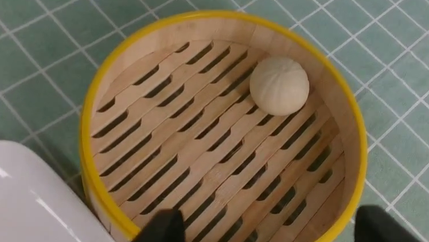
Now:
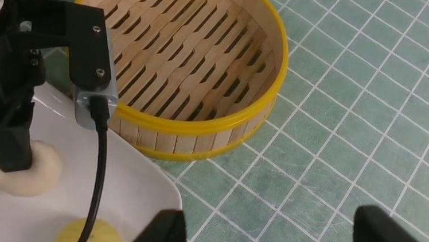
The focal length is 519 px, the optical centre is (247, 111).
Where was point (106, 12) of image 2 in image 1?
[143, 74]
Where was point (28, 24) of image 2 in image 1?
moved
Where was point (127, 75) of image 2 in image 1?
[152, 166]
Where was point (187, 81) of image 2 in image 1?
[227, 184]
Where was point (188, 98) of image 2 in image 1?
[224, 209]
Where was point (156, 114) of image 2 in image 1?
hidden
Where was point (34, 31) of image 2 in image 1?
moved
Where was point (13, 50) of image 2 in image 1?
moved
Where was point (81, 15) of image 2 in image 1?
moved
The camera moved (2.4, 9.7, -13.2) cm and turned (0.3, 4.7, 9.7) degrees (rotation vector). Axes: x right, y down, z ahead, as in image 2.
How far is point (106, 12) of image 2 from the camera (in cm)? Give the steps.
Same point in image 1: (143, 74)
Lens distortion: small
Without the rotation = (143, 74) rotated by (-0.3, -4.7, -9.7) degrees = (93, 98)
Disparity in y = 98 - 12 = 86 px
Pixels from centre = 98 - 111 = -13 px
Depth = (focal length × move down - pixels from centre × move ahead) / disparity = (519 × 9.7 - (-13) × (-13.2)) / 86 = (5034.3 - 171.6) / 86 = 4862.7 / 86 = 56.5 cm
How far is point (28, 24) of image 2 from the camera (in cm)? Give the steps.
Same point in image 1: it moved, so can't triangulate
Depth by eye ≈ 36.5 cm
